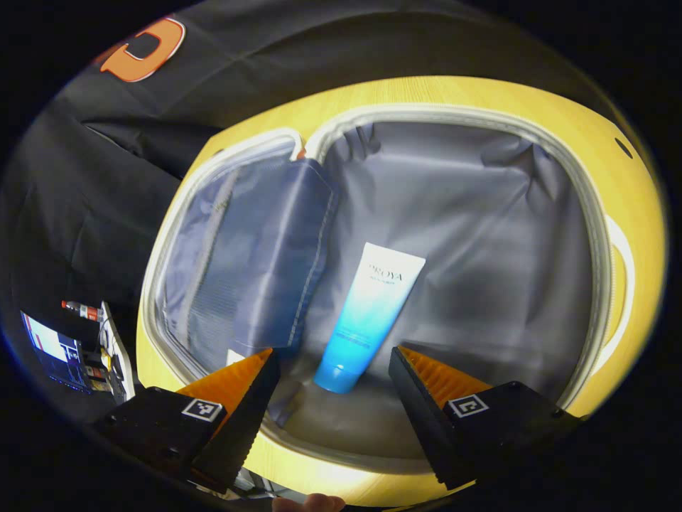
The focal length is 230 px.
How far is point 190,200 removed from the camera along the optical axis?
0.799 ft

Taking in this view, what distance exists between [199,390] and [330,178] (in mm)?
186

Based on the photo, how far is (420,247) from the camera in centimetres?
16.8

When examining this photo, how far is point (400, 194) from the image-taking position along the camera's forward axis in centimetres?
18.5

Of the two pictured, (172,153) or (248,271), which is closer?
(248,271)

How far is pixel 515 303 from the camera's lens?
12.5 cm

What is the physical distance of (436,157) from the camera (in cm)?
17.9

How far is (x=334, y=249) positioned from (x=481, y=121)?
0.578ft

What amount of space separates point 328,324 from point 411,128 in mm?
200

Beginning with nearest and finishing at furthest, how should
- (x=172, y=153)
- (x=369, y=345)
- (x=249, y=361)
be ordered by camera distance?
(x=249, y=361) < (x=369, y=345) < (x=172, y=153)

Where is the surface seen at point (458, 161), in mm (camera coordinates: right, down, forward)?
(109, -99, 171)

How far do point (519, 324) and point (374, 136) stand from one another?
21.4cm

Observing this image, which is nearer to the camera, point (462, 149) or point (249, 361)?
point (249, 361)

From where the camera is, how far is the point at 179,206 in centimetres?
23.4

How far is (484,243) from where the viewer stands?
0.490ft

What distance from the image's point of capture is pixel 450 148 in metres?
0.164

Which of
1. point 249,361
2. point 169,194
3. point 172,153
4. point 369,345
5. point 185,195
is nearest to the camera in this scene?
point 249,361

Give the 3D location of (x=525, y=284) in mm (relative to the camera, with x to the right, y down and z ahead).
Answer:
(138, 24, 125)

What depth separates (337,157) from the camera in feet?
0.589

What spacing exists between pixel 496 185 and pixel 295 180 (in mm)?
169

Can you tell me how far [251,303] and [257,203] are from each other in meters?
0.111

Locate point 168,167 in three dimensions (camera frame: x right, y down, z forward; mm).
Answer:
(-599, -353, 553)

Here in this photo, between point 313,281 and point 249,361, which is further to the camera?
point 313,281
